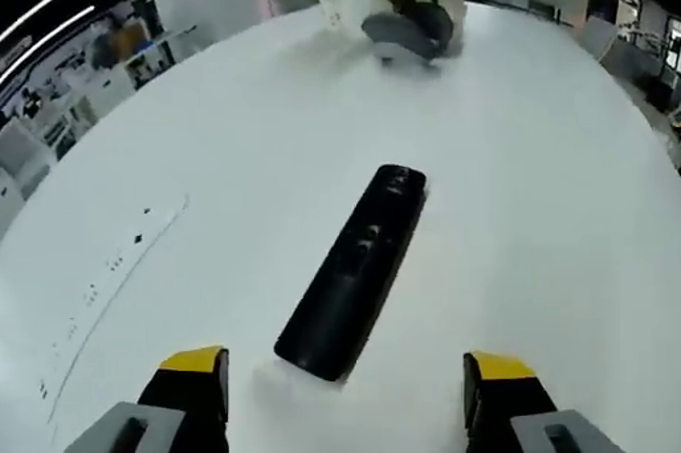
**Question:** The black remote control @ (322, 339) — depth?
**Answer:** 125 millimeters.

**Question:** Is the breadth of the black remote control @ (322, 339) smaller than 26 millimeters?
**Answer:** No.

